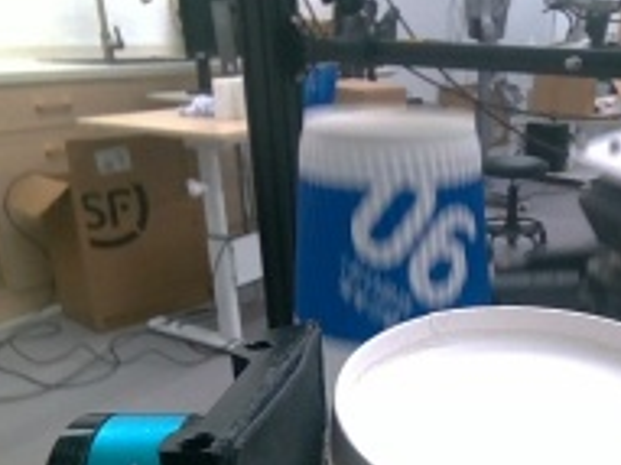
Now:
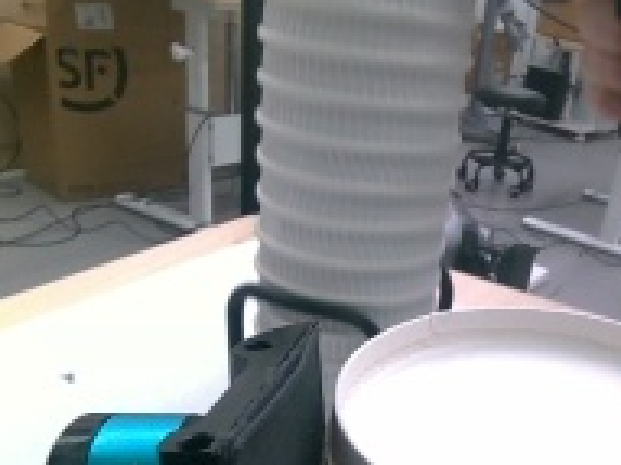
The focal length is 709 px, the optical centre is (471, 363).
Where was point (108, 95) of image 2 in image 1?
[133, 229]
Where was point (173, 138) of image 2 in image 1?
[198, 260]
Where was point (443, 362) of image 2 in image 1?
moved
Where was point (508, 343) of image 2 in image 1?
moved
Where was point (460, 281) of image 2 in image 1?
out of view
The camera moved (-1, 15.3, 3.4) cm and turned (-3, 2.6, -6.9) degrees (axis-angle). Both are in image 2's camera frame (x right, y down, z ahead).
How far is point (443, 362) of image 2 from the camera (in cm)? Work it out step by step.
Same point in image 1: it moved, so can't triangulate
Depth ≈ 10.7 cm
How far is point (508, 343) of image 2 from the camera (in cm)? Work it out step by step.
Same point in image 1: it moved, so can't triangulate
Depth ≈ 11.7 cm
